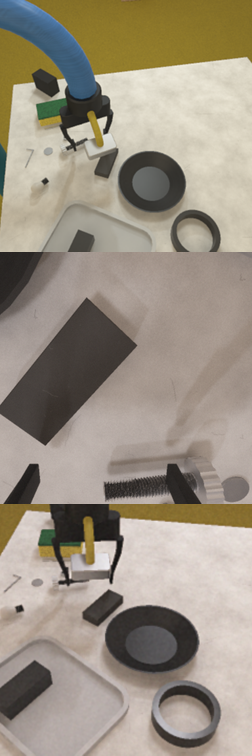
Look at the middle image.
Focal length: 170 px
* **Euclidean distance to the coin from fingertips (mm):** 107
